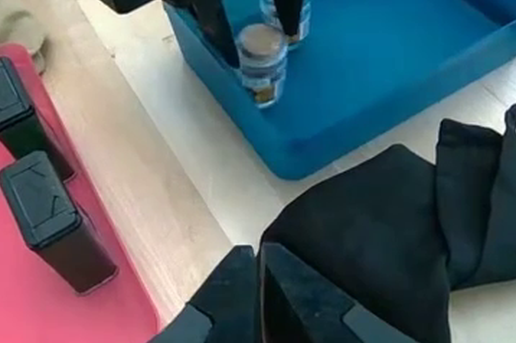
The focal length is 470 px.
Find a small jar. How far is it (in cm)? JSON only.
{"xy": [260, 41], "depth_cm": 32.0}
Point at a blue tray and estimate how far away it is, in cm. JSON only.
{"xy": [433, 3], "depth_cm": 41.1}
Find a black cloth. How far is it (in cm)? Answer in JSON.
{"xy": [414, 229], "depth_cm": 25.7}
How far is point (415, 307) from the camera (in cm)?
22.1
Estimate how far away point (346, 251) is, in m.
0.25
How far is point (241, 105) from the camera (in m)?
0.32
